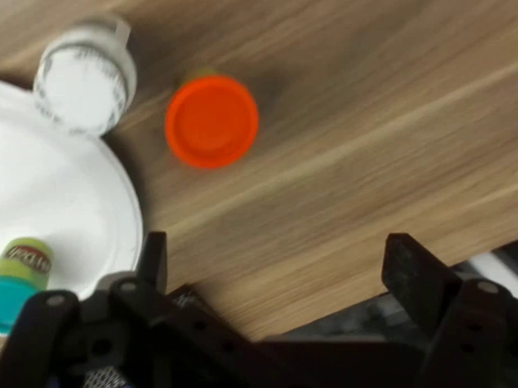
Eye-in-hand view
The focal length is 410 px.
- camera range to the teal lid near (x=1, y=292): 272 millimetres
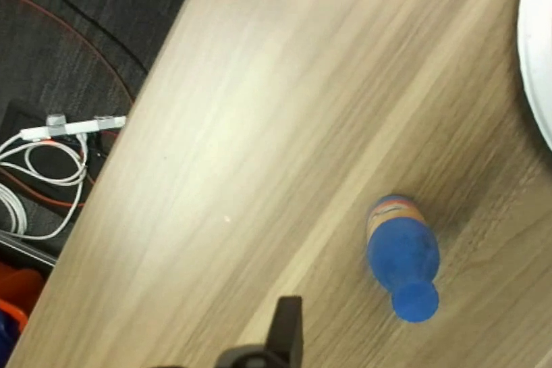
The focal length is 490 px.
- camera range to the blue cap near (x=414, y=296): 179 millimetres
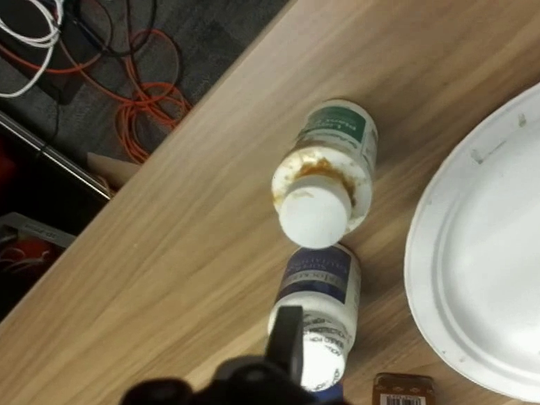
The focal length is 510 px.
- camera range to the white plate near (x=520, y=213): 282 millimetres
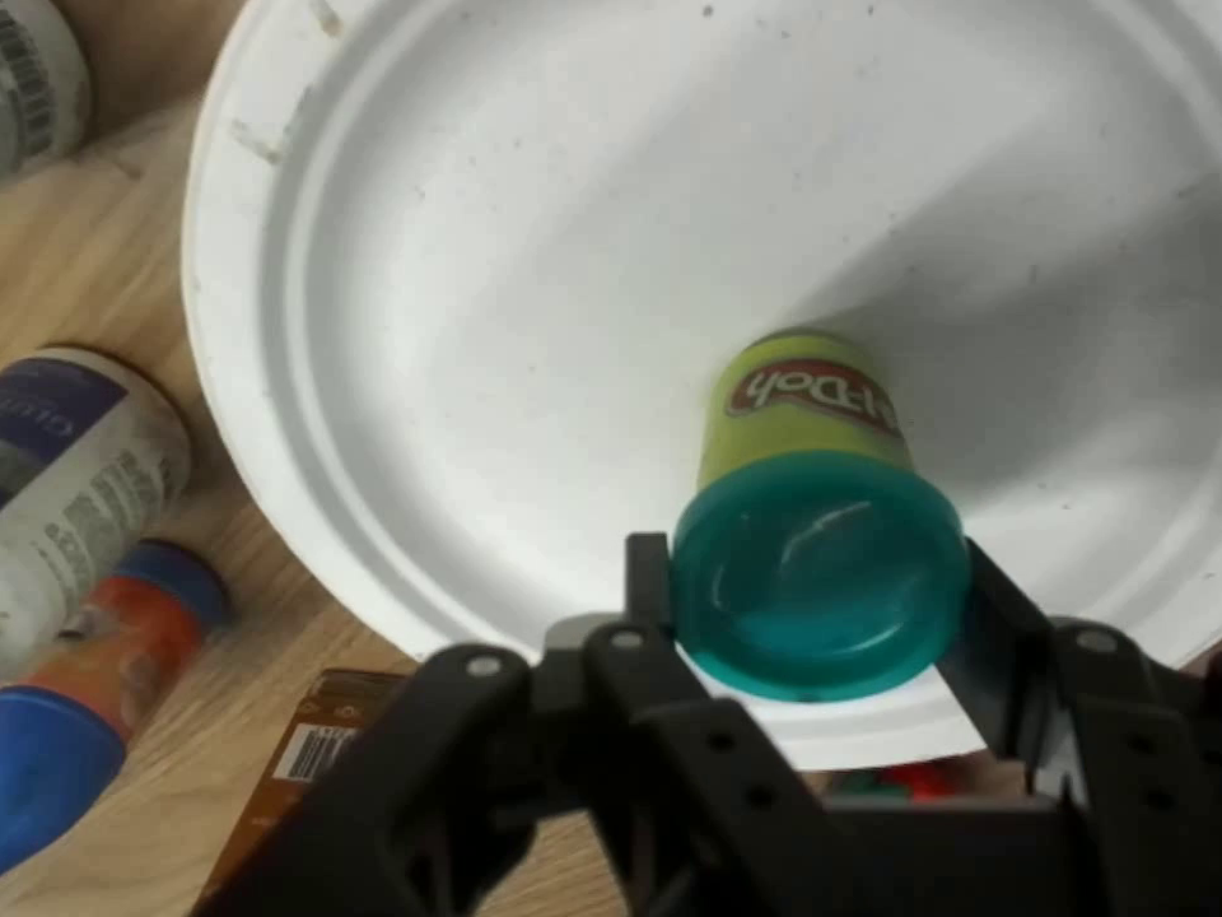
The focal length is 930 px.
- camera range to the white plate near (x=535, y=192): 172 millimetres
